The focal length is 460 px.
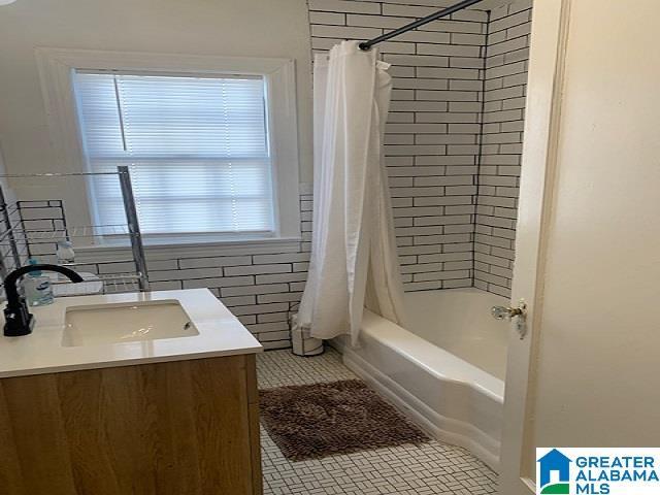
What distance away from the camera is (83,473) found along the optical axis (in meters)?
1.24

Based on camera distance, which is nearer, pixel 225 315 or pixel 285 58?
pixel 225 315

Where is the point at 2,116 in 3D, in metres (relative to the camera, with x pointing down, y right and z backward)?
(-0.69, -1.73, -2.42)

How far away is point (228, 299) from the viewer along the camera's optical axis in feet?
9.80

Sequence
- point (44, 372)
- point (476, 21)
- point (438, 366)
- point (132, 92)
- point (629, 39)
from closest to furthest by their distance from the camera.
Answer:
point (629, 39) < point (44, 372) < point (438, 366) < point (132, 92) < point (476, 21)

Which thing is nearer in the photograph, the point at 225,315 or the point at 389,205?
the point at 225,315

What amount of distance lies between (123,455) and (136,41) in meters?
2.19

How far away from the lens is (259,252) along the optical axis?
9.75ft

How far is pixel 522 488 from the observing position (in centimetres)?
136

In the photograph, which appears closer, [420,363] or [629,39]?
[629,39]

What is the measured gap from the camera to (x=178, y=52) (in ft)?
8.50

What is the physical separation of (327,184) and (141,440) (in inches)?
67.8

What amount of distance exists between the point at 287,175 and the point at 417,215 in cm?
98

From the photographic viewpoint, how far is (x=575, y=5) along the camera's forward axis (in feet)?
3.52

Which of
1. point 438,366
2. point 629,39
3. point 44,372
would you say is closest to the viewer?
point 629,39

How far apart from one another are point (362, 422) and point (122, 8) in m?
2.52

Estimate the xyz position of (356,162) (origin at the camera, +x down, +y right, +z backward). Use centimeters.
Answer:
(-45, 14, -245)

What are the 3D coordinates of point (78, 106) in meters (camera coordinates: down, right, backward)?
(-0.78, -1.39, -2.53)

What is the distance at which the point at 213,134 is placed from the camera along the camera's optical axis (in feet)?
9.05

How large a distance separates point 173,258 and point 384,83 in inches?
63.6

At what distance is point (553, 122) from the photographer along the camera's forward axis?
116 centimetres

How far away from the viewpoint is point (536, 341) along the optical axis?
1.28 m

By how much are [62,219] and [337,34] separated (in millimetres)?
1964
